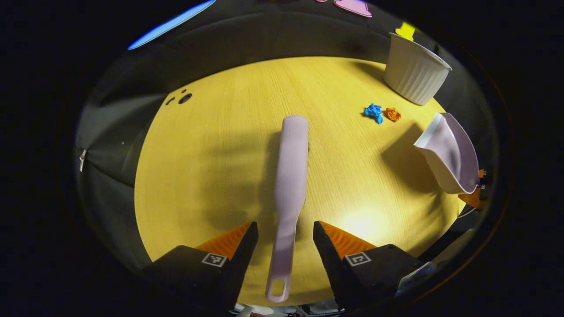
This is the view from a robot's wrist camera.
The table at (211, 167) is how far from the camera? 22.4 centimetres
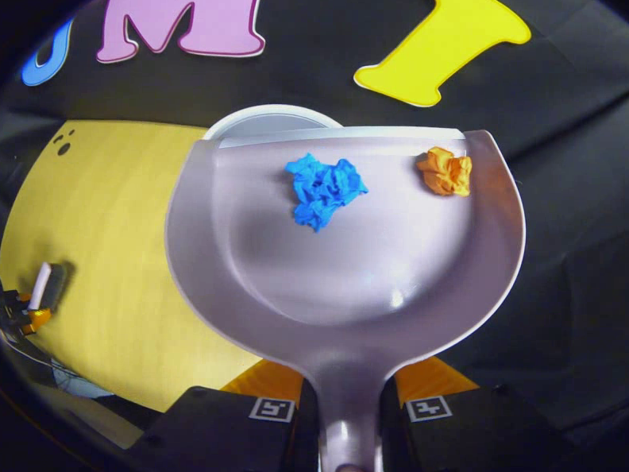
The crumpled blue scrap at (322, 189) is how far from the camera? 15.8 centimetres
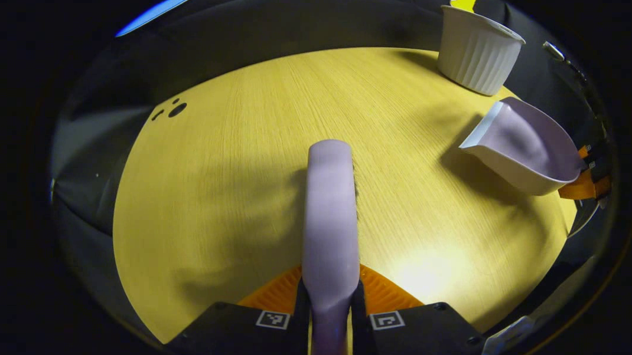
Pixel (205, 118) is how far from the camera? 29.6 centimetres
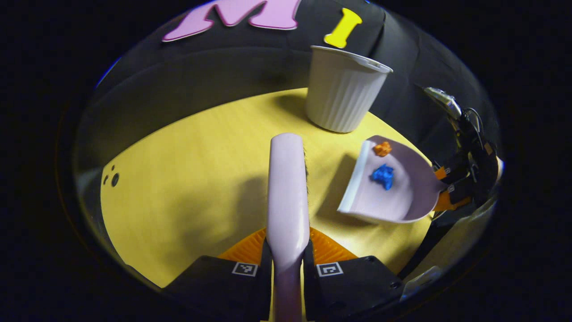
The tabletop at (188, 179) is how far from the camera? 24.8 centimetres
